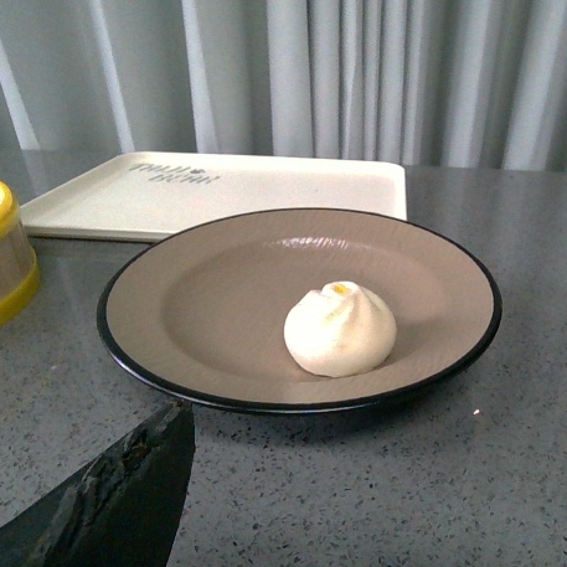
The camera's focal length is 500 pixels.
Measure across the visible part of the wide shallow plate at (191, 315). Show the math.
Real span ≈ 21.3 cm
Edge pixels: (98, 310), (500, 310)
Apparent span = 500 − 98 = 402 px
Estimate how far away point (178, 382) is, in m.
0.210
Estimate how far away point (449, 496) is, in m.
0.220
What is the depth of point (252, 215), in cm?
37.1
